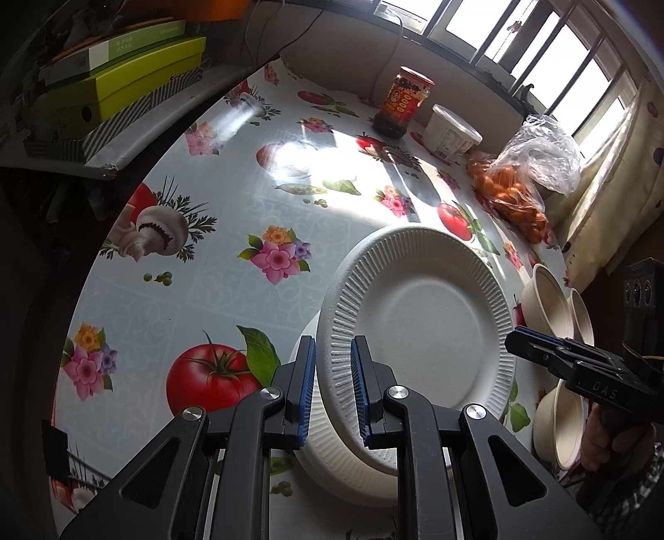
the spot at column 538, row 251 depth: 0.429 metres.
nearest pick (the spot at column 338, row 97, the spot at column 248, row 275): The spot at column 248, row 275.
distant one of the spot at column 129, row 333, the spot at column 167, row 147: The spot at column 167, row 147.
